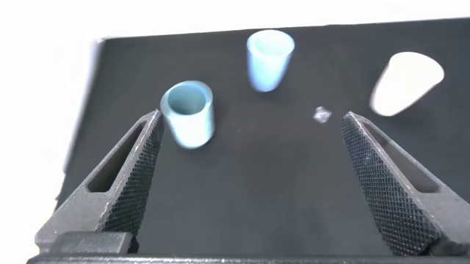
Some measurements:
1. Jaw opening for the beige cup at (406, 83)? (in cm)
Maybe 8.2 centimeters.
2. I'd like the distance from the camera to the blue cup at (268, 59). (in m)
Around 0.412 meters.
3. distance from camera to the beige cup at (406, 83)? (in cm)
It's roughly 39.3 centimeters from the lens.
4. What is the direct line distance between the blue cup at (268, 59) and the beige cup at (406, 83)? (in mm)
Straight line: 234 millimeters.
